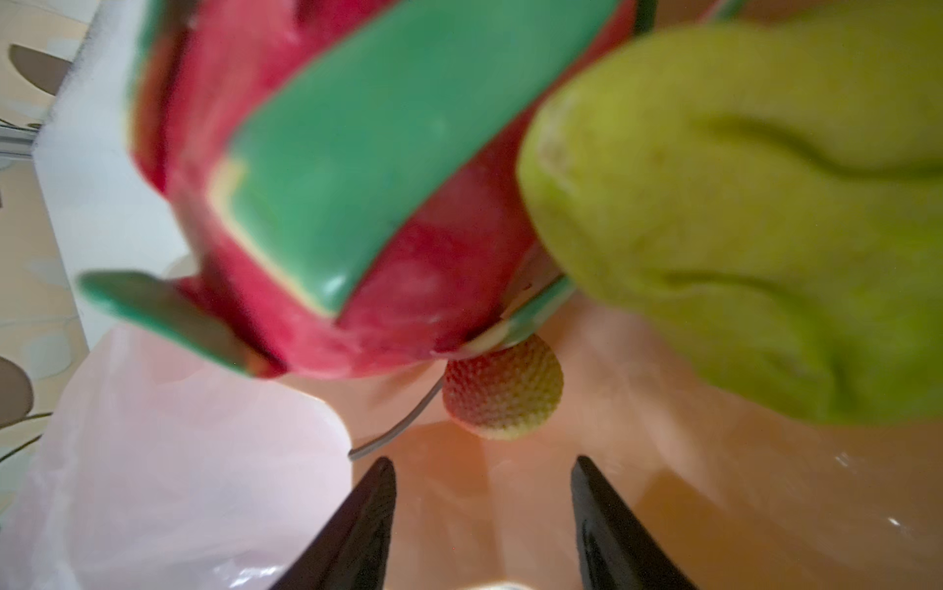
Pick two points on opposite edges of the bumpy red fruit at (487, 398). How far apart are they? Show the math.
Real span ≈ 3.8 cm
Edges: (447, 411), (562, 375)
Apparent span = √((562 - 447)² + (411 - 375)²) = 121 px
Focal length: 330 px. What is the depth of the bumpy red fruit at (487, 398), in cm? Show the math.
Depth = focal length · real span / apparent span = 330 · 3.8 / 121 = 10.4 cm
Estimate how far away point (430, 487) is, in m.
0.119
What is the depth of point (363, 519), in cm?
7.2
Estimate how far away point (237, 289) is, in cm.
5.7
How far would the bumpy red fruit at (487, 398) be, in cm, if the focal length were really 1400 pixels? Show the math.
Depth = focal length · real span / apparent span = 1400 · 3.8 / 121 = 44.0 cm
